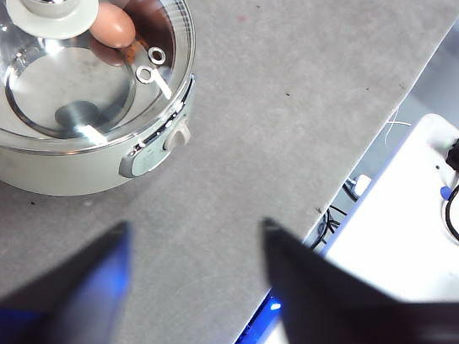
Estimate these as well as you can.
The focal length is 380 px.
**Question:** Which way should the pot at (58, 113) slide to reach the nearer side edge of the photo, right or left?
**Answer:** Left

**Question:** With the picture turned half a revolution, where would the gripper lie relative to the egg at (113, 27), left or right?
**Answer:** Left

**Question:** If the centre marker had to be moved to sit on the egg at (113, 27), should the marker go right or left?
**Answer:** Left

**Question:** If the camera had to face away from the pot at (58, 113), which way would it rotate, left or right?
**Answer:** Right

